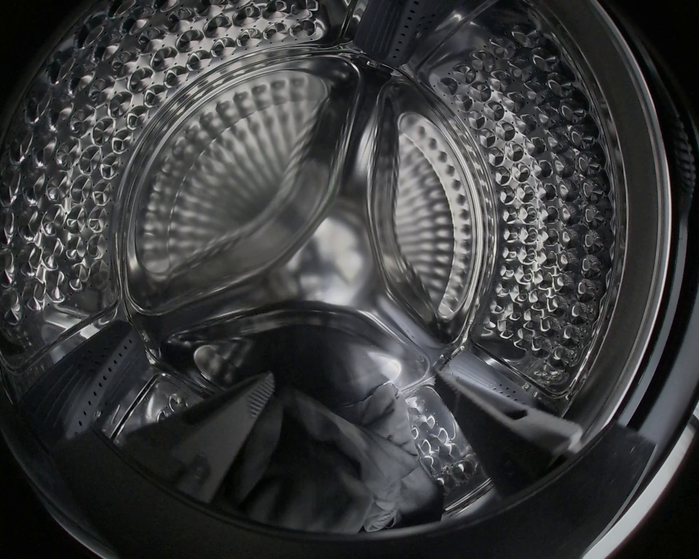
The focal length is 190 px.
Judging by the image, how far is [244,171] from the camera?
0.156 m

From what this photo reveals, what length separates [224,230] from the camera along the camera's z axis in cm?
15.8

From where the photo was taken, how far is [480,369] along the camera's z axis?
0.212m

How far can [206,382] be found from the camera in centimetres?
19.6

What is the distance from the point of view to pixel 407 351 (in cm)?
26.6

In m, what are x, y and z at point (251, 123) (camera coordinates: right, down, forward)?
(-0.103, -0.162, 0.148)

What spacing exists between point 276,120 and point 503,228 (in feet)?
1.049

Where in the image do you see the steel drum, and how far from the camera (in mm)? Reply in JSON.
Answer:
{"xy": [240, 181], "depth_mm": 156}

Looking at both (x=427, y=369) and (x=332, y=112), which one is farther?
(x=427, y=369)

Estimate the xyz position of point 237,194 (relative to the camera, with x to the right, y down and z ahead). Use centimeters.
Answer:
(-10.9, -8.2, 15.7)

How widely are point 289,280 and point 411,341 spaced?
0.191 meters

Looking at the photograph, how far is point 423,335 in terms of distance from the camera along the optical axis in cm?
26.4

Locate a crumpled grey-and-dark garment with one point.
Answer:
(341,459)

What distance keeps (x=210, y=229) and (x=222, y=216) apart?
1.8 centimetres

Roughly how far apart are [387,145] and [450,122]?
12.0 centimetres

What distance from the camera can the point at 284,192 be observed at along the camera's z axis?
0.527 ft

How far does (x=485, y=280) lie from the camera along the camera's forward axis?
10.16 inches

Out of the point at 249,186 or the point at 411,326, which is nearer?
the point at 249,186
